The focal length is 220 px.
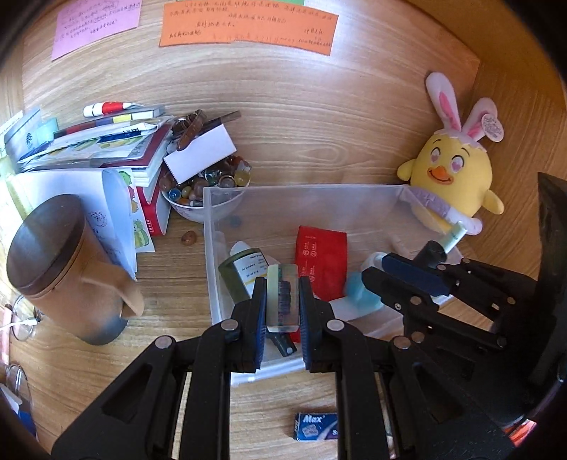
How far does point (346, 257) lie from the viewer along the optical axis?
0.23m

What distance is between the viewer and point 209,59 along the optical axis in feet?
0.61

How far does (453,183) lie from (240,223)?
12.17 inches

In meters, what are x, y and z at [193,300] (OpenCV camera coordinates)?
(-0.089, 0.070, 0.193)

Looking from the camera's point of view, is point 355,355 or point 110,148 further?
point 110,148

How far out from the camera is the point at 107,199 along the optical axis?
4.86 inches

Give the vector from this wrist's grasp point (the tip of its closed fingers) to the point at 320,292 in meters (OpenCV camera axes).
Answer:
(0.036, 0.027, 0.073)

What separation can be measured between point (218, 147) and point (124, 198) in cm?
10.8

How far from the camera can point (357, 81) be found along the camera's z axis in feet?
0.79

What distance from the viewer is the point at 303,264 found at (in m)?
0.22

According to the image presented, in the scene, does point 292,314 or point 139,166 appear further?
point 139,166

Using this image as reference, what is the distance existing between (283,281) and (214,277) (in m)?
0.05

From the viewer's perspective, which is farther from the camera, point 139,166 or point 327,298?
point 327,298

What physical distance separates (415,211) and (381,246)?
67mm

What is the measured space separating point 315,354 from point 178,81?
0.956 ft

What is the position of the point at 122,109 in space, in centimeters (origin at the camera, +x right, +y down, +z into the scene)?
(-19.1, -14.2, 17.6)

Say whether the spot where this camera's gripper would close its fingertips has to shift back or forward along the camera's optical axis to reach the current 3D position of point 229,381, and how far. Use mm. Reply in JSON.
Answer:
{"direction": "back", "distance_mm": 73}

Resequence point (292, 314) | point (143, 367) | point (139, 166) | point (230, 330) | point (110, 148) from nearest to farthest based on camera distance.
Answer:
point (143, 367), point (230, 330), point (292, 314), point (110, 148), point (139, 166)

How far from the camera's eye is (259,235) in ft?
0.84

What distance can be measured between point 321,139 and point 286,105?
0.08 metres

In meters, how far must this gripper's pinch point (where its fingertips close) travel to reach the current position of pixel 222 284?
0.07

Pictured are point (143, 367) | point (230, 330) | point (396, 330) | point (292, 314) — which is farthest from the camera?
point (396, 330)

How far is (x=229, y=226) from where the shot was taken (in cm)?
23.3

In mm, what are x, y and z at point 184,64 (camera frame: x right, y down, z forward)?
(-117, -193, 182)

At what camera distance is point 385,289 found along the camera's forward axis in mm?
127

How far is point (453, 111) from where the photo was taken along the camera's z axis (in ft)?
0.80

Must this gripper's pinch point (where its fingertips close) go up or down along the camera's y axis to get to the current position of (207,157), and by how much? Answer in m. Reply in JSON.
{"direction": "up", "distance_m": 0.109}
